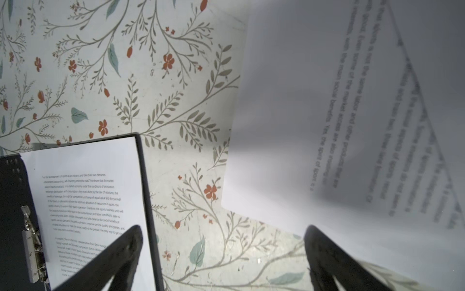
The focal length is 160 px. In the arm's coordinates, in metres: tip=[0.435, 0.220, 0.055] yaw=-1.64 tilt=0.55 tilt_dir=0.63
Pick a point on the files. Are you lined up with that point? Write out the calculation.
Files: at (88, 188)
Where the gripper would land: (241, 205)
Offset right in the picture: about -0.192 m
Offset up in the picture: about -0.008 m (measured in the arm's xy plane; from this camera angle, the point appears above the landing spot)
Picture right, in the arm's axes = (cos(yaw), sin(yaw)) = (cos(-1.64), sin(-1.64)) = (-0.069, -0.998)
Picture up, in the arm's axes = (-sin(yaw), cos(yaw)) = (0.998, -0.069)
Move = offset right * picture right + offset up * picture up = -0.192 * (-0.069, -0.998) + (-0.008) * (0.998, -0.069) = (0.005, 0.192) m
Goal = tip + move = (0.435, 0.220) + (0.005, 0.192) = (0.440, 0.412) m
Distance to move = sqrt(0.005^2 + 0.192^2) = 0.192 m
Lined up (within 0.02 m)? 0.192 >= 0.02, so no
